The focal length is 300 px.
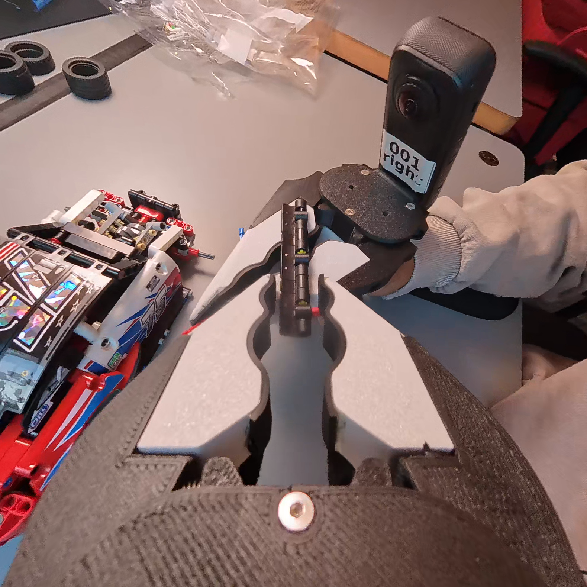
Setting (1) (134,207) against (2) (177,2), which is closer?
(1) (134,207)

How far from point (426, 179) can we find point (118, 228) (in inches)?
9.19

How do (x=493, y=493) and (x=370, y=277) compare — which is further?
(x=370, y=277)

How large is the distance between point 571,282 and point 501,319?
76 millimetres

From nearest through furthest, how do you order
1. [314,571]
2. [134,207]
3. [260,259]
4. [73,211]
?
1. [314,571]
2. [260,259]
3. [73,211]
4. [134,207]

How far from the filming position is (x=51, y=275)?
181mm

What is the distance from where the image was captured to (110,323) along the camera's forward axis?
0.644 ft

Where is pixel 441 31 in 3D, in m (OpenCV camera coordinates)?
(0.064, -0.112, 0.133)

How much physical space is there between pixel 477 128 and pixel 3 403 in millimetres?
689

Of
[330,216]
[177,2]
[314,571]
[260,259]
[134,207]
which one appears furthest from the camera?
[177,2]

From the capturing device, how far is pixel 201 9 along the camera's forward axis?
1.297 ft

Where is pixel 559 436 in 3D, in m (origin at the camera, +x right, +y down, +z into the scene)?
(0.192, 0.104, 0.208)

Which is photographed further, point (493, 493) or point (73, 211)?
point (73, 211)

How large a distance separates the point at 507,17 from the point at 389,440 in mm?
1123

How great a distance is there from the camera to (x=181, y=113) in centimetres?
38.5

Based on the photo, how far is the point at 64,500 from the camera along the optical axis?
2.12 inches

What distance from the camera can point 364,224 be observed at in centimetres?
18.4

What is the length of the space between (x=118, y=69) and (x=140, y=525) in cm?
51.5

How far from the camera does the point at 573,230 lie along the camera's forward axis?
0.282 metres

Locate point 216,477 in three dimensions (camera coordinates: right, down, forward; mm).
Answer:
(-15, 36, 57)

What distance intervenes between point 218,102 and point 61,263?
32.6cm

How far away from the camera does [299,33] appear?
461mm

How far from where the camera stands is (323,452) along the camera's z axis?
0.742ft
